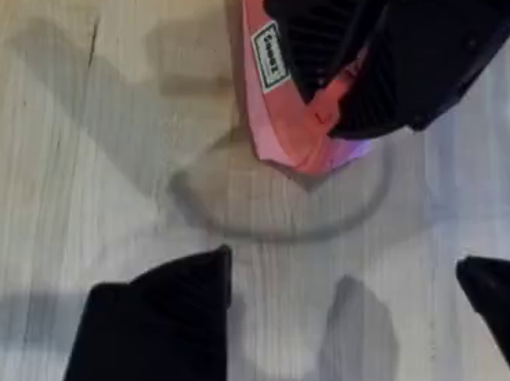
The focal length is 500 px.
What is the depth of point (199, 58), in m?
0.33
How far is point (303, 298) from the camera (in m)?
0.31
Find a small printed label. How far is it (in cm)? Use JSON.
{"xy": [267, 47], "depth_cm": 29.1}
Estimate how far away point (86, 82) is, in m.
0.31
